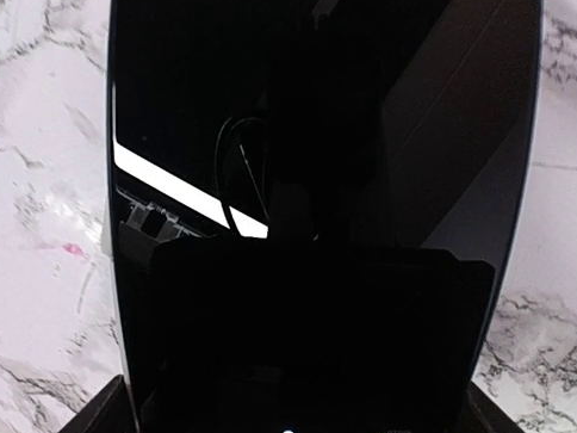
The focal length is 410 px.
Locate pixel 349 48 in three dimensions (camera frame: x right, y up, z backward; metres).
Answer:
(0.010, 0.026, -0.060)

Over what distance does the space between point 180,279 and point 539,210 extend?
115mm

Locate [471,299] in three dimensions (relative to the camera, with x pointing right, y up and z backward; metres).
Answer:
(0.034, -0.016, -0.071)

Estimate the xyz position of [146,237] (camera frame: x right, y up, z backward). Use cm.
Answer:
(-2.6, -0.4, -7.3)

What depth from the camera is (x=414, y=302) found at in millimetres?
70

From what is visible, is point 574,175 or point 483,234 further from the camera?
point 574,175

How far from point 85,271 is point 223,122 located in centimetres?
10.4

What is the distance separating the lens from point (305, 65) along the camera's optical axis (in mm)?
62

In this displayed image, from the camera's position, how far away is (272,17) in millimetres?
60

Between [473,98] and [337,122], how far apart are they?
0.91 inches

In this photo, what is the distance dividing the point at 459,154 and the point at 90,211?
12.3 cm

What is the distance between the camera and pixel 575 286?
123 mm

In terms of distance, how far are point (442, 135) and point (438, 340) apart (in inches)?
1.49

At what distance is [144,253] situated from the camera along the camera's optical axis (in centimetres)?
7.3

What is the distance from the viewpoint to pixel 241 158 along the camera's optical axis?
0.220ft

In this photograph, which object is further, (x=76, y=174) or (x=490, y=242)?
(x=76, y=174)

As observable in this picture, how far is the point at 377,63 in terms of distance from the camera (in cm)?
6.1

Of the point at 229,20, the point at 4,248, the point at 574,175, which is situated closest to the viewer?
the point at 229,20

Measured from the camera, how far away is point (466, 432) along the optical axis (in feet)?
0.239

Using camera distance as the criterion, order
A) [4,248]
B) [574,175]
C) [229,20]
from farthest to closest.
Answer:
[4,248] > [574,175] > [229,20]

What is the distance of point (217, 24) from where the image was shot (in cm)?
6.1

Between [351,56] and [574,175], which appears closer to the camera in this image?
[351,56]

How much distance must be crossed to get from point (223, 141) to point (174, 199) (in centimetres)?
1.4
